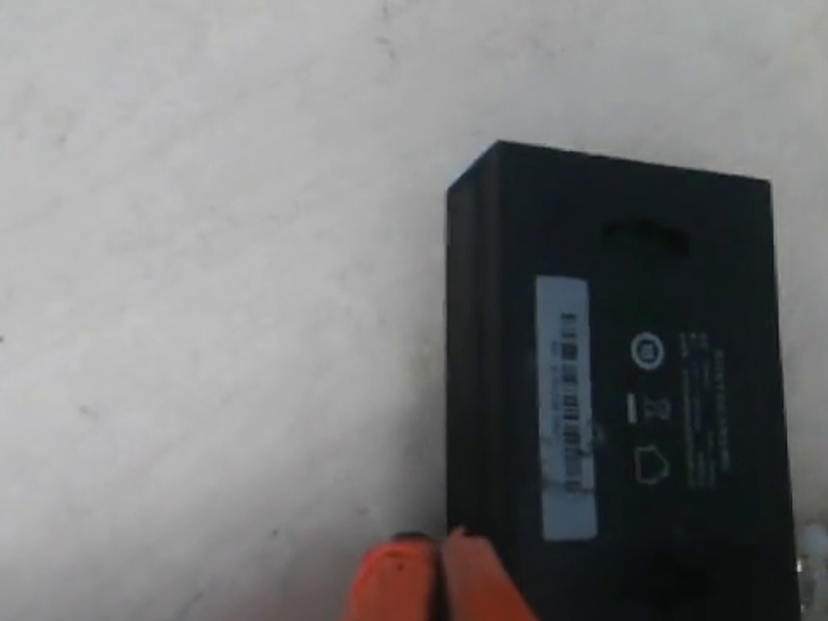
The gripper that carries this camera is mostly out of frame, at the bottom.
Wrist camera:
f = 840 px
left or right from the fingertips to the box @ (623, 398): right
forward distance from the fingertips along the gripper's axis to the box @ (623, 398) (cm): 2
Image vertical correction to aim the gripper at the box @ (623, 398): up
